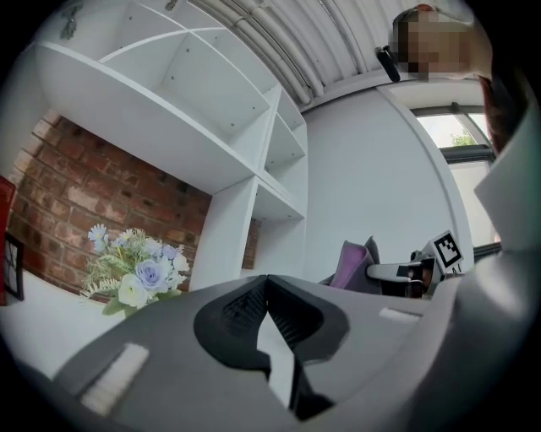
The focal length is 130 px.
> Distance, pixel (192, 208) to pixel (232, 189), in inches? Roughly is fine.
About 9 inches apart.
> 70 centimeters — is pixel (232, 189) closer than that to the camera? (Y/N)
Y.
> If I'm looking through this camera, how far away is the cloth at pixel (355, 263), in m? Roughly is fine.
Looks like 0.20 meters.
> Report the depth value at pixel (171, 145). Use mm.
Around 217 millimeters.
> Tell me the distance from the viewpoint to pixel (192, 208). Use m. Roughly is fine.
It's roughly 0.45 meters from the lens.
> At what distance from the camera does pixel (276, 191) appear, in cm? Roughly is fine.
I'd estimate 35 centimeters.
